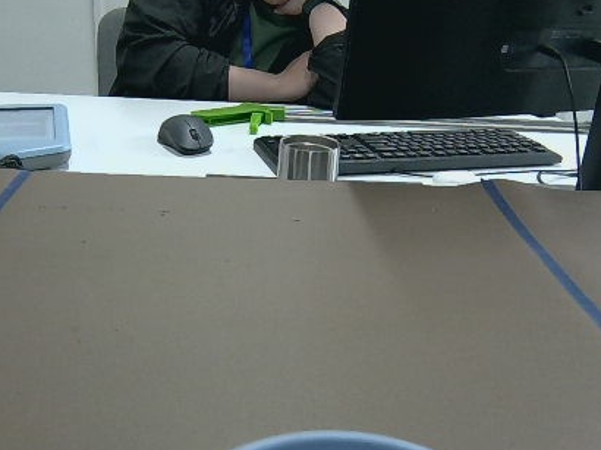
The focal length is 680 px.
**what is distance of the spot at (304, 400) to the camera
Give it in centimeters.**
32.2 cm

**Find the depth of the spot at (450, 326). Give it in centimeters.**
39.5 cm

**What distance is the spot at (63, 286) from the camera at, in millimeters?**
405 mm

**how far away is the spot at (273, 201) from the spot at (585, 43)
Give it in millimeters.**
400 mm

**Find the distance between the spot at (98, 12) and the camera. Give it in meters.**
2.311 m

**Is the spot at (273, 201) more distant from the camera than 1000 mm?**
no

